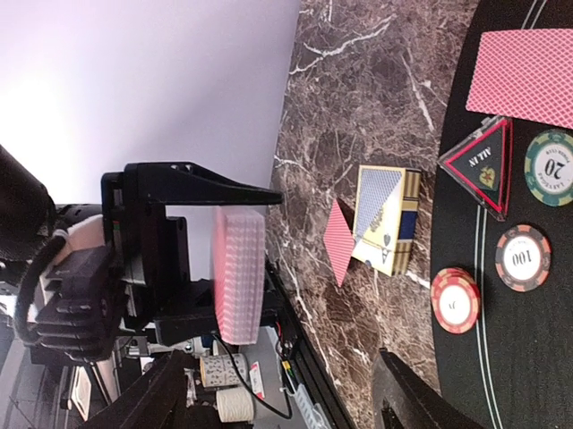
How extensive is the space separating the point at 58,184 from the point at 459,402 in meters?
0.71

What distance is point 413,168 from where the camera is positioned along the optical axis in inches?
9.56

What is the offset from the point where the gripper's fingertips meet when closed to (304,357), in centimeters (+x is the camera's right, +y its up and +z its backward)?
(4.0, -16.5, -33.9)

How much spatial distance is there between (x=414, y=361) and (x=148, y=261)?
22.6cm

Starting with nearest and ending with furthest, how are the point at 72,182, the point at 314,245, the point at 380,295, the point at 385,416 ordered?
the point at 385,416 < the point at 380,295 < the point at 314,245 < the point at 72,182

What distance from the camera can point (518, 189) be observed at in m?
0.15

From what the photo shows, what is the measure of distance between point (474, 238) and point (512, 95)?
3.86 inches

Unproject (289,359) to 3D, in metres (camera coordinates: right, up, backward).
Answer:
(0.019, -0.245, -0.479)

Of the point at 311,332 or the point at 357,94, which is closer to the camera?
the point at 357,94

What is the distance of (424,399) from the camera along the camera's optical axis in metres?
0.06

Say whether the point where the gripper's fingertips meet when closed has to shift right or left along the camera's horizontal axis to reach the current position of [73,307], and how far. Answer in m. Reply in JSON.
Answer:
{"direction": "left", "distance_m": 0.066}

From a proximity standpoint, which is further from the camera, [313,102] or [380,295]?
[313,102]

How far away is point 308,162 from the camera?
17.37 inches

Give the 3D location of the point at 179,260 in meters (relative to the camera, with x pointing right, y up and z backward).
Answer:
(-0.070, -0.032, -0.207)

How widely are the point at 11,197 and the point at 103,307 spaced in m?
0.10

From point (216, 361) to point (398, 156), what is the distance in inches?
27.77

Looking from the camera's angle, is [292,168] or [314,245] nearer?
[314,245]

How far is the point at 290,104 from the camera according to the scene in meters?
0.51

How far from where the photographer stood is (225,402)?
687 millimetres

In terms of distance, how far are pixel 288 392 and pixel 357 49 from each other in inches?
20.95

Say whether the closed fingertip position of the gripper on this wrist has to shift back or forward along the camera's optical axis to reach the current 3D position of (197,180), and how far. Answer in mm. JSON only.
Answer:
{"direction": "forward", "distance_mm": 64}

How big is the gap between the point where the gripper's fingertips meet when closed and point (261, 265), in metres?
0.05

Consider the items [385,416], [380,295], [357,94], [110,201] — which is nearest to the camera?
[385,416]

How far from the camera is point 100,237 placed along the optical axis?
15.4cm

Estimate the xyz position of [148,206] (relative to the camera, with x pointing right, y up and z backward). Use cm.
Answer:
(-7.3, 0.5, -16.3)

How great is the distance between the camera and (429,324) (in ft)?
0.71

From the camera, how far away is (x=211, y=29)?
481mm
